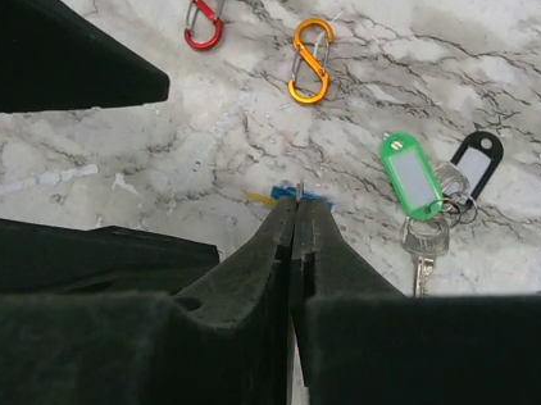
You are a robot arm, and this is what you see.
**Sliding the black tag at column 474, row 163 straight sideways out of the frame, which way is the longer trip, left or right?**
left

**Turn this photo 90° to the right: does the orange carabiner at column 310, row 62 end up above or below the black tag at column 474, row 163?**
above

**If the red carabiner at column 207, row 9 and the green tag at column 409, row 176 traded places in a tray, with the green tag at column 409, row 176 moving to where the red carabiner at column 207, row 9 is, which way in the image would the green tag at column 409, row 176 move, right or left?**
left

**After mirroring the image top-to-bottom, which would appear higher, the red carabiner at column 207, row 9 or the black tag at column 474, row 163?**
the black tag

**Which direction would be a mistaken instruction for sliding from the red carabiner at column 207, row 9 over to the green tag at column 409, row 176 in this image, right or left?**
left

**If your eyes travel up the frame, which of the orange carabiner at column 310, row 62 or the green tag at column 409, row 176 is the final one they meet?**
the orange carabiner

